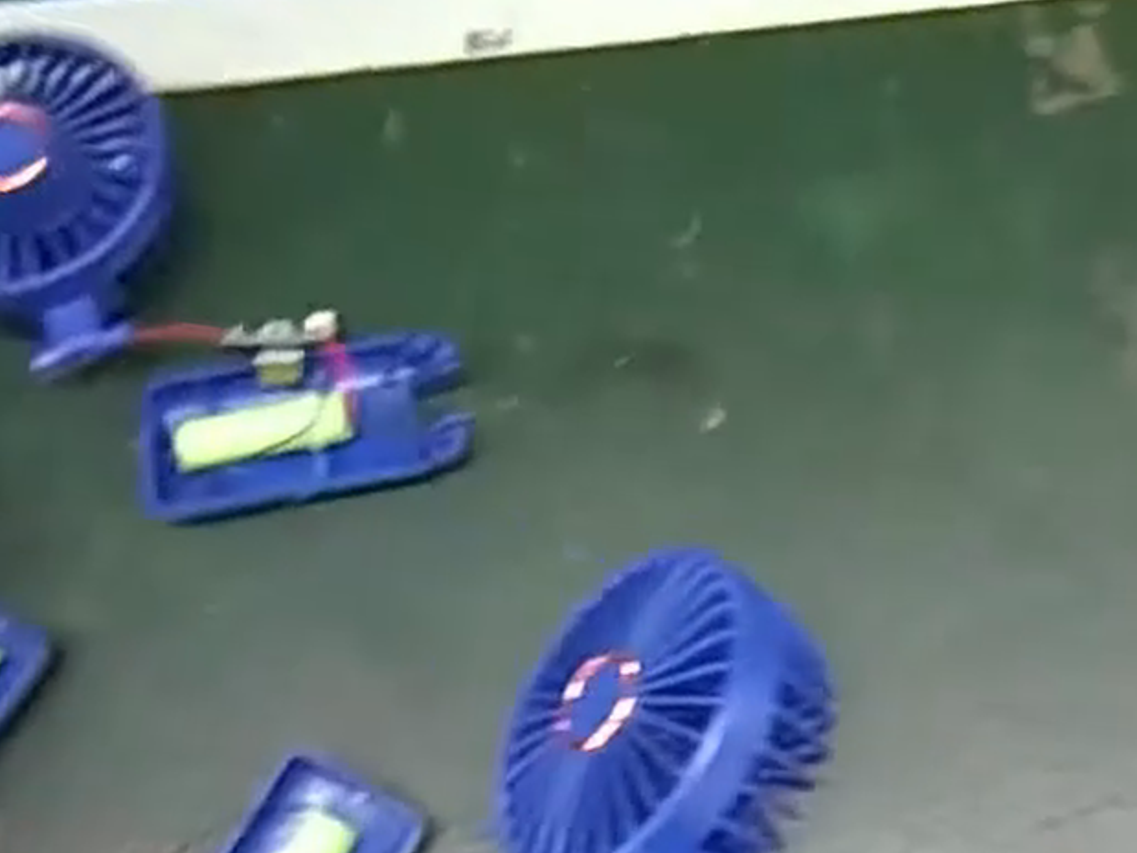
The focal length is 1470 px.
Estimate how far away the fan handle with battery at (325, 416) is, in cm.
43.4
